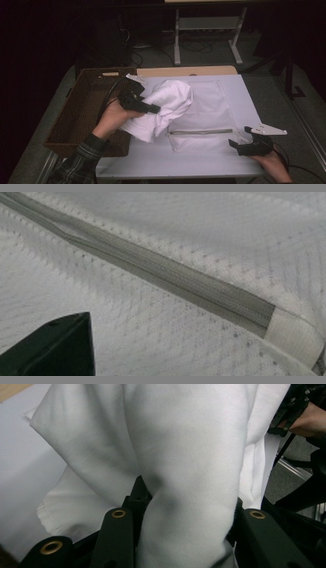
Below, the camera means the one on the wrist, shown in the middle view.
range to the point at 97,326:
6.1 inches
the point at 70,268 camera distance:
7.2 inches
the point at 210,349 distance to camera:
5.1 inches
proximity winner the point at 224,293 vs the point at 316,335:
the point at 316,335
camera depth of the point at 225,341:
5.1 inches
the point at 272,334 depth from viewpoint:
4.8 inches
